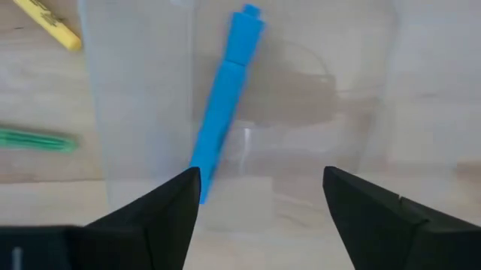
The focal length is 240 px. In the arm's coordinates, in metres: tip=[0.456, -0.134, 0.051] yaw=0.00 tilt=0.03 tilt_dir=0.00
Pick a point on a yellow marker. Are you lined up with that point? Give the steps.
Yellow marker: at (58, 34)
Spot straight below the gripper: (255, 137)
Error right in the image ≈ -0.112 m
Error up in the image ≈ 0.064 m
Image right, in the arm's axes = (cos(yaw), sin(yaw)) = (cos(0.00), sin(0.00)) = (1.000, 0.000)
Image up, in the arm's axes = (-sin(yaw), cos(yaw)) = (0.000, 1.000)
Move = error right · image right + error up · image up = -0.112 · (1.000, 0.000) + 0.064 · (0.000, 1.000) = (-0.112, 0.064) m
Target = tip + move = (0.456, -0.134) + (-0.112, 0.064) = (0.344, -0.070) m
Length of the move = √((-0.112)² + 0.064²) = 0.129 m
Lined up (within 0.02 m)? 0.129 ≥ 0.02, so no
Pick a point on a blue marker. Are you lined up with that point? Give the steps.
Blue marker: at (248, 25)
Spot straight below the gripper: (255, 137)
Error right in the image ≈ -0.006 m
Error up in the image ≈ 0.066 m
Image right, in the arm's axes = (cos(yaw), sin(yaw)) = (cos(0.00), sin(0.00)) = (1.000, 0.000)
Image up, in the arm's axes = (-sin(yaw), cos(yaw)) = (0.000, 1.000)
Move = error right · image right + error up · image up = -0.006 · (1.000, 0.000) + 0.066 · (0.000, 1.000) = (-0.006, 0.066) m
Target = tip + move = (0.456, -0.134) + (-0.006, 0.066) = (0.450, -0.068) m
Length of the move = √((-0.006)² + 0.066²) = 0.066 m
Lined up (within 0.02 m)? 0.066 ≥ 0.02, so no
